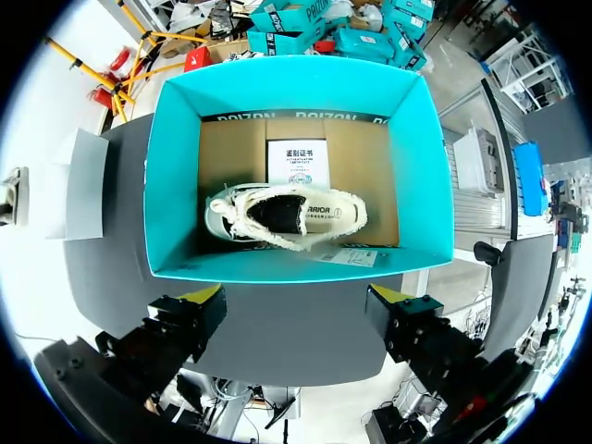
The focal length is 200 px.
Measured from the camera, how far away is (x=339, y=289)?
1.150 feet

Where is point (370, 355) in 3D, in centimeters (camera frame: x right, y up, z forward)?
(17.3, -32.2, 35.6)

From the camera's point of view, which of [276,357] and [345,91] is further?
[276,357]

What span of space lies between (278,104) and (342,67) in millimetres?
138

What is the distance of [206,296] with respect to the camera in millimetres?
89

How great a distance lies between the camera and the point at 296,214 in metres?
0.272

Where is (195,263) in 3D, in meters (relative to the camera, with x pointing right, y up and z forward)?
(-0.154, -0.065, 0.261)

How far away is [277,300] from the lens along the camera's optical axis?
35.0cm

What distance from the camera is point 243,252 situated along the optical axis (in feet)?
1.055

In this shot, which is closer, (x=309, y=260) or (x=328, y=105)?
(x=309, y=260)

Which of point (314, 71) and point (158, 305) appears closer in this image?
point (158, 305)

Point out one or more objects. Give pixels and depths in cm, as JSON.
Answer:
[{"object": "shoebox", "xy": [170, 186], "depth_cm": 24.9}]

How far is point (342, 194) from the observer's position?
28.8 cm

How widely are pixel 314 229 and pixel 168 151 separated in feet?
0.869

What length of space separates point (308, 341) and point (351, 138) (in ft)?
1.388

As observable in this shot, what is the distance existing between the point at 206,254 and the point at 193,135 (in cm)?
22.8

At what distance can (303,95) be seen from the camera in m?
0.284

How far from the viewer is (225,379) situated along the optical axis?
13.98 inches
